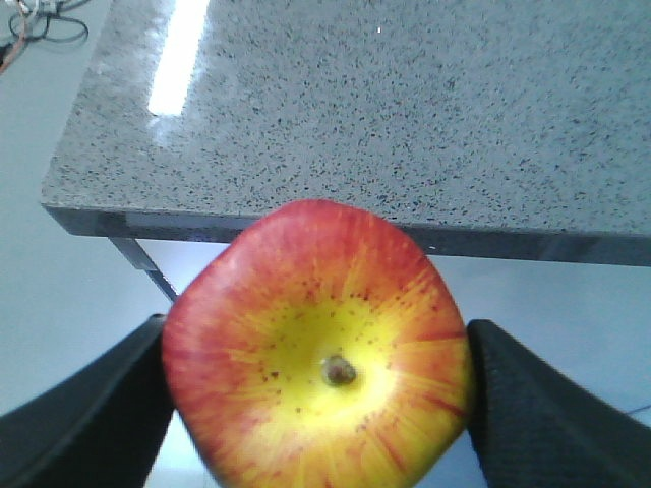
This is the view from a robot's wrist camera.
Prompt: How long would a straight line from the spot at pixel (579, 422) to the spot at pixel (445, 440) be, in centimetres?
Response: roughly 2.7 centimetres

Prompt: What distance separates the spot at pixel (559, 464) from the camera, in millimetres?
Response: It's roughly 77 millimetres from the lens.

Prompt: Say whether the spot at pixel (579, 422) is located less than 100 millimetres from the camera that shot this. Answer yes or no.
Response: Yes

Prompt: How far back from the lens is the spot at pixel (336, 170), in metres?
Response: It's roughly 0.320 metres from the lens.

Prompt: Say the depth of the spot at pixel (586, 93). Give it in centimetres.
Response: About 34.6 centimetres.

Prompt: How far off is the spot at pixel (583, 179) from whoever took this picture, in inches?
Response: Its depth is about 12.3 inches.

